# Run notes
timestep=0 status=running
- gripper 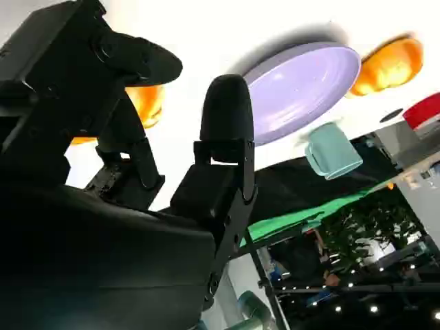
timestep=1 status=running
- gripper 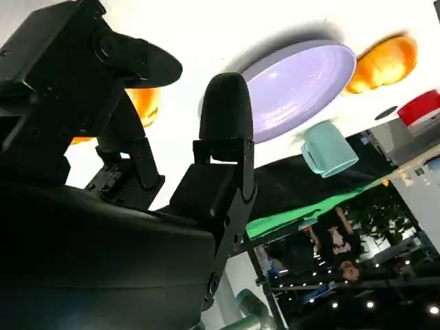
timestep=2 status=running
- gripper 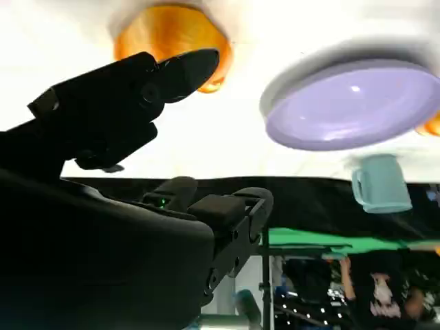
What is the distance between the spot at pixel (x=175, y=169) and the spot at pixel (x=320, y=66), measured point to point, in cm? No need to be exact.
roughly 38 cm
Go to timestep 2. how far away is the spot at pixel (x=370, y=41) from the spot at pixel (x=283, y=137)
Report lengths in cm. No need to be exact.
roughly 17 cm
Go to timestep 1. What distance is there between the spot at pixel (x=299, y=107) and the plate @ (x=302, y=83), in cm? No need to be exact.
roughly 5 cm
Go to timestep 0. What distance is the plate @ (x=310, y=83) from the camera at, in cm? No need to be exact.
roughly 35 cm
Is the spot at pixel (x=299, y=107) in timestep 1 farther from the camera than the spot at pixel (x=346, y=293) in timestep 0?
no
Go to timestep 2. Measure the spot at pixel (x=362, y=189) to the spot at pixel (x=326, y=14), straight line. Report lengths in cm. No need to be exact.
roughly 37 cm
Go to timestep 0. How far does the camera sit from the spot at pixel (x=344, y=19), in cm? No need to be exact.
roughly 26 cm
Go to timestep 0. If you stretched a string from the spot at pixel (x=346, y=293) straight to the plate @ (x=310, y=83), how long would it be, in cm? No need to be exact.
roughly 492 cm
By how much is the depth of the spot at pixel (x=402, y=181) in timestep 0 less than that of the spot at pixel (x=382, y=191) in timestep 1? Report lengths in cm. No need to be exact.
127 cm
